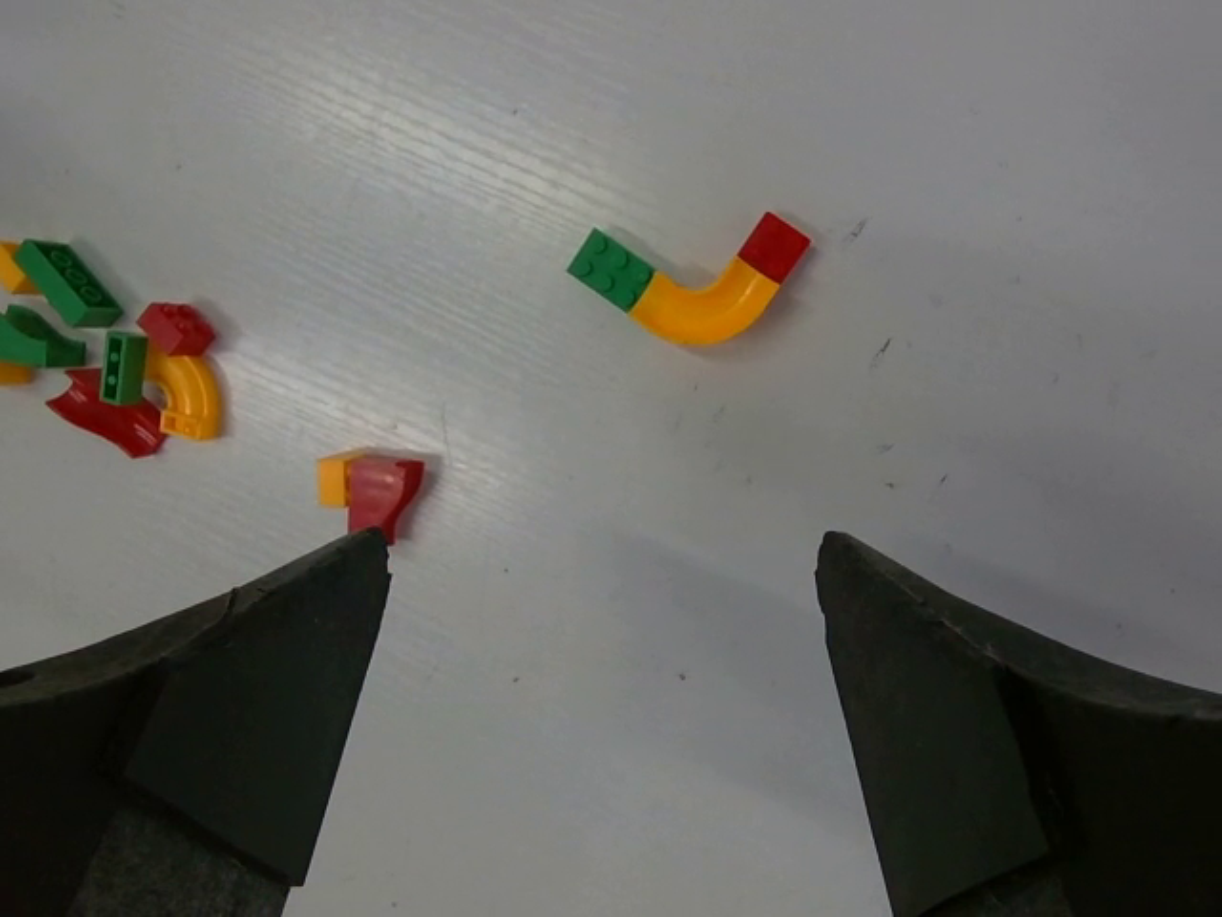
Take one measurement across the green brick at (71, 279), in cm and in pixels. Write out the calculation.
Actual size: about 1.8 cm
Edge pixels: (47, 300), (87, 267)
Size in the image = sqrt((87 - 47)^2 + (300 - 267)^2) = 52 px
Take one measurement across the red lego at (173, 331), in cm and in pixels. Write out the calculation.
Actual size: about 1.8 cm
Edge pixels: (158, 347), (196, 309)
Size in the image = sqrt((196 - 158)^2 + (347 - 309)^2) = 54 px
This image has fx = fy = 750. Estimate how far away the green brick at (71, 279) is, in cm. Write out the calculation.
Distance = focal length * actual size / size in the image = 750 * 1.8 / 52 = 26.0 cm
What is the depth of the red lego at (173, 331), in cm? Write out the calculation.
Distance = focal length * actual size / size in the image = 750 * 1.8 / 54 = 25.0 cm
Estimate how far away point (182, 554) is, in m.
0.277
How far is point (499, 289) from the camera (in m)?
0.241
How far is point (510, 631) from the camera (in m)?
0.259
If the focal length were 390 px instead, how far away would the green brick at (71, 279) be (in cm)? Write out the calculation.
Distance = focal length * actual size / size in the image = 390 * 1.8 / 52 = 13.5 cm
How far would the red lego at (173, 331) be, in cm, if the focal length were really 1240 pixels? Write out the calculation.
Distance = focal length * actual size / size in the image = 1240 * 1.8 / 54 = 41.3 cm
